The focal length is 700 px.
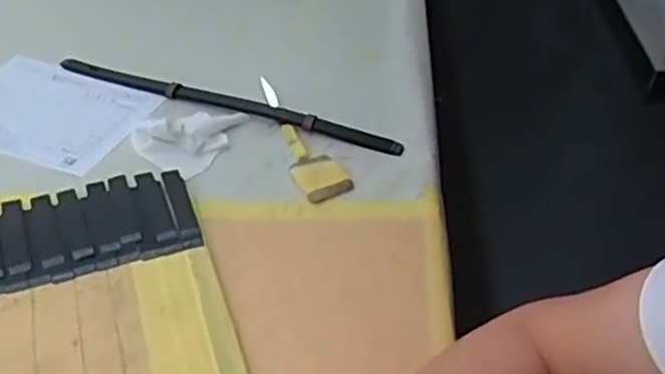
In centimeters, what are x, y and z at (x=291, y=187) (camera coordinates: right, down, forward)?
(-3.8, 0.0, 64.3)

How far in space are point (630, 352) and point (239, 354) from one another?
0.865 ft

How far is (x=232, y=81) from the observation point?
943mm

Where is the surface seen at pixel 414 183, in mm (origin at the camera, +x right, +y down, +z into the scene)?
(75, -3, 640)

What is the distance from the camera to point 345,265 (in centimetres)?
56.7

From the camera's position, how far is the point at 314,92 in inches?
35.10

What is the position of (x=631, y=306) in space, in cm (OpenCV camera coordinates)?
(16.6, 6.6, 38.7)

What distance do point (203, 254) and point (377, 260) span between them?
143 millimetres

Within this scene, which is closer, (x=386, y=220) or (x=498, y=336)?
(x=498, y=336)

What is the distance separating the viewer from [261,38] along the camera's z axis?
0.858m

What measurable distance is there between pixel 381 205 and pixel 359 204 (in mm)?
20

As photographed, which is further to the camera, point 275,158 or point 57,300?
point 275,158

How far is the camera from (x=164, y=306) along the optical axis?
53.3 centimetres

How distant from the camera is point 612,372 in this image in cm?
39.7

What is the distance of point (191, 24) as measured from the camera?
0.911m

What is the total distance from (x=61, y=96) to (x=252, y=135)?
22.9 cm

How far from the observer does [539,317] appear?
0.442 metres

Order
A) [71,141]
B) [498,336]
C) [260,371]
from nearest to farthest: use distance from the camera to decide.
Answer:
[498,336]
[260,371]
[71,141]

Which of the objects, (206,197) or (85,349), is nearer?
(85,349)

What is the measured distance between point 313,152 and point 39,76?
34.6 cm

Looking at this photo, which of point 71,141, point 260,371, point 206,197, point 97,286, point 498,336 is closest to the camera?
point 498,336

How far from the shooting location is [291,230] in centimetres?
60.3

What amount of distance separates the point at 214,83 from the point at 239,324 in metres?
0.508
